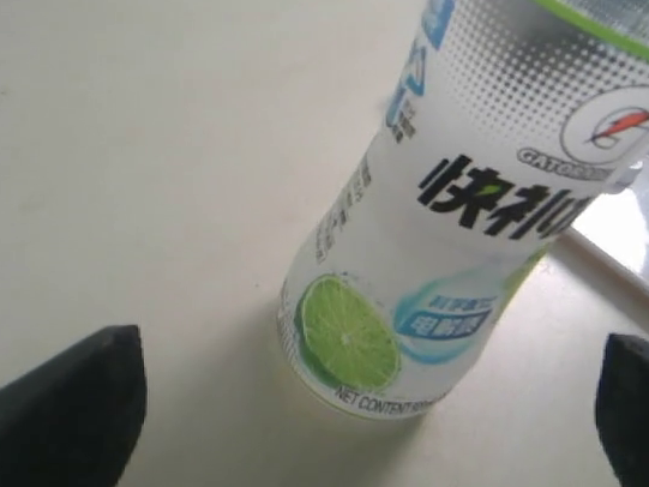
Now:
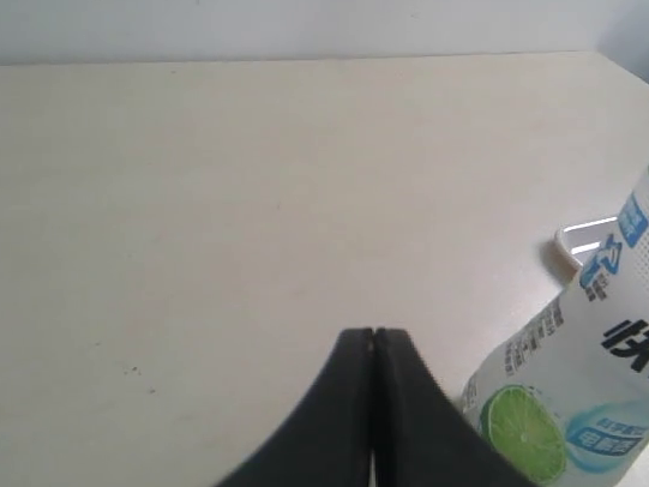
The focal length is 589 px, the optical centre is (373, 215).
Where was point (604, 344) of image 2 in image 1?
[421, 200]
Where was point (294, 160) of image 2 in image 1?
[36, 27]
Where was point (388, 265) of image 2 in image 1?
[181, 149]
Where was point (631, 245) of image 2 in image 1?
[436, 45]
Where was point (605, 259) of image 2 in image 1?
[409, 79]
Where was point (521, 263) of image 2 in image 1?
[362, 124]
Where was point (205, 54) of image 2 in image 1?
out of view
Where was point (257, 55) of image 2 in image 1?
out of view
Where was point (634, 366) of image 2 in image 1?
[462, 221]
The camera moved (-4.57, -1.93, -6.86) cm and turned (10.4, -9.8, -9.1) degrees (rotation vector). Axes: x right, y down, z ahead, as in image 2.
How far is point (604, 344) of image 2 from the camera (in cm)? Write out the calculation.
Match in image 1: (421, 200)
Lens distortion: small
Without the rotation = (421, 200) rotated by (-10.4, 9.8, 9.1) degrees = (519, 325)
Disparity in x = 519 − 604 = -85 px
Pixels from centre = 519 − 373 = 146 px
Depth = (focal length × move right − pixels from centre × move ahead) ÷ disparity = (589 × (-4.57) − 146 × (-6.86)) ÷ (-85) = (-2691.73 − (-1001.56)) ÷ (-85) = -1690.17 ÷ (-85) = 19.9 cm
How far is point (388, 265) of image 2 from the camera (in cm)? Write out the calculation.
Match in image 1: (181, 149)
Lens distortion: small
Without the rotation = (181, 149) rotated by (-10.4, 9.8, 9.1) degrees = (292, 236)
Disparity in x = 292 − 388 = -96 px
Pixels from centre = 292 − 373 = -81 px
Depth = (focal length × move right − pixels from centre × move ahead) ÷ disparity = (589 × (-4.57) − (-81) × (-6.86)) ÷ (-96) = (-2691.73 − 555.66) ÷ (-96) = -3247.39 ÷ (-96) = 33.8 cm
